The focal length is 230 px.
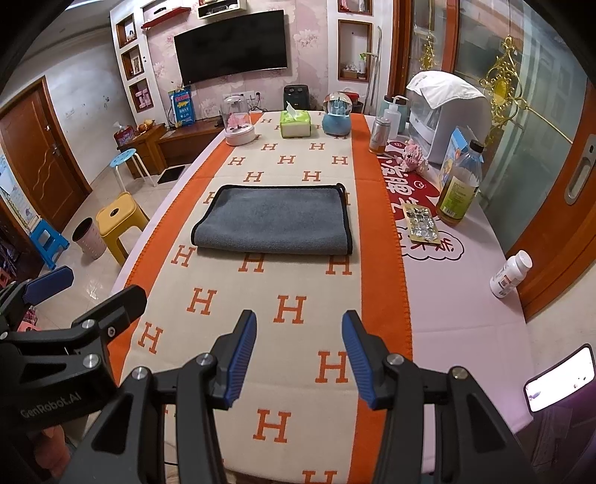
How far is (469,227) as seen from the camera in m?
0.44

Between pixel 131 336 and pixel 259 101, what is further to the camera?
pixel 259 101

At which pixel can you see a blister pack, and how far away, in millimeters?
[421,225], 427 millimeters

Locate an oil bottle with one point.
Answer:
(458, 186)

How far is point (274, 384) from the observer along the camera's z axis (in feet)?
0.89

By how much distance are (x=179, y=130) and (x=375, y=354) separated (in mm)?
2664

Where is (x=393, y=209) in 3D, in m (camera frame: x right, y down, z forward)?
(0.210, -0.105, 0.471)

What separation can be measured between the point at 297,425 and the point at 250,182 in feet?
1.72

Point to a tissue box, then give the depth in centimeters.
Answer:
[295,125], 65.5 centimeters

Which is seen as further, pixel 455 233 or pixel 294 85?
pixel 294 85

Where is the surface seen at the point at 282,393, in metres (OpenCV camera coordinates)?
(-0.023, 0.184, 0.265)

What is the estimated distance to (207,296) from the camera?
357 mm

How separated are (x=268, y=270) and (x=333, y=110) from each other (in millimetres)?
597

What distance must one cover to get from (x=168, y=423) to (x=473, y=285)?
573 millimetres

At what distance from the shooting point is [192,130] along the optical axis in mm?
1852

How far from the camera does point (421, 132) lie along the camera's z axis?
0.57m

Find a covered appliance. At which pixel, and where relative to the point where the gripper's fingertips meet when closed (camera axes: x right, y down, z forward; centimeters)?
(447, 115), offset (41.2, -42.7, 31.6)

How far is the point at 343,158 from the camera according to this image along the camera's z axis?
23.60 inches

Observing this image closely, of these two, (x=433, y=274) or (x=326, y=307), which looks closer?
(x=326, y=307)

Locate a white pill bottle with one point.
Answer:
(510, 274)

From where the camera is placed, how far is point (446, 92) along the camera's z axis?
39.0 centimetres

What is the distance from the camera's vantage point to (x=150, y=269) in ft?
1.29
